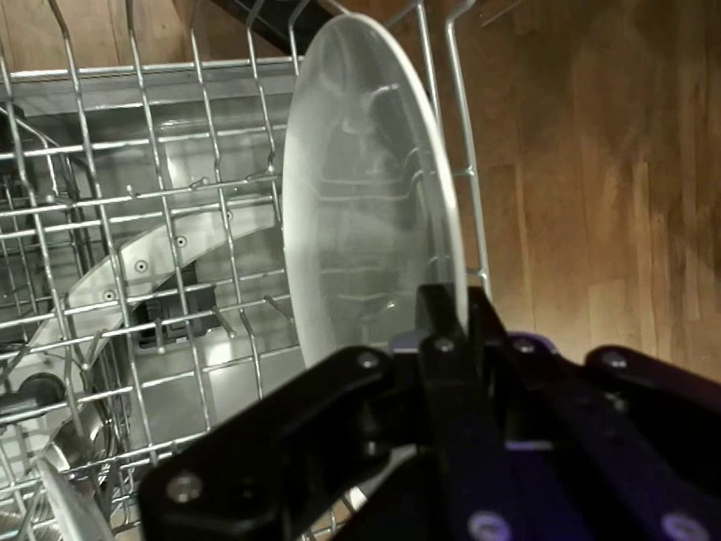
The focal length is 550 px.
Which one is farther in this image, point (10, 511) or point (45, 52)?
point (45, 52)

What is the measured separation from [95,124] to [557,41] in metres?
0.97

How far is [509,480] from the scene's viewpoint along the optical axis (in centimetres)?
7.7

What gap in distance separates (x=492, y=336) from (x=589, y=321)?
4.267 feet

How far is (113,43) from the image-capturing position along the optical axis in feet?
2.92

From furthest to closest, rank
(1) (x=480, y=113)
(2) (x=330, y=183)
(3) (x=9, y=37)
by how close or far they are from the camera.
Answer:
1. (1) (x=480, y=113)
2. (3) (x=9, y=37)
3. (2) (x=330, y=183)

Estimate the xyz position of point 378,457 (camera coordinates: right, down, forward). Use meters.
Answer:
(0.004, 0.042, 0.124)

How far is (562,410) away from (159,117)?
750 millimetres

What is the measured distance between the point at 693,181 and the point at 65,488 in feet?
4.95

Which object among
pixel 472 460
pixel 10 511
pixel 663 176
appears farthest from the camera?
pixel 663 176

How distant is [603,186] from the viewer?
129.2cm

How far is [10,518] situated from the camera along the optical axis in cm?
38.2

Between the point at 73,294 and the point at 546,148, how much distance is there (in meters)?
1.07

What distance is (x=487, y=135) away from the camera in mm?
1174

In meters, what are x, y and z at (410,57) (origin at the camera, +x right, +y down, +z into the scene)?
(0.098, -0.418, 1.083)

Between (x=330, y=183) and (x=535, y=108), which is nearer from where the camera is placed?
(x=330, y=183)

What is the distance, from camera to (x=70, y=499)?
0.27 m

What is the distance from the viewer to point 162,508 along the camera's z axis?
8.0 cm

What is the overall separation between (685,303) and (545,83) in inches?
27.10

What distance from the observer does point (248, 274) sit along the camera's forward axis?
0.43m

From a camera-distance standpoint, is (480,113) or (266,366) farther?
(480,113)

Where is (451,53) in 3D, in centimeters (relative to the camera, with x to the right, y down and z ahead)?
(5.0, -11.9, 30.3)

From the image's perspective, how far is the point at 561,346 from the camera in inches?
51.36
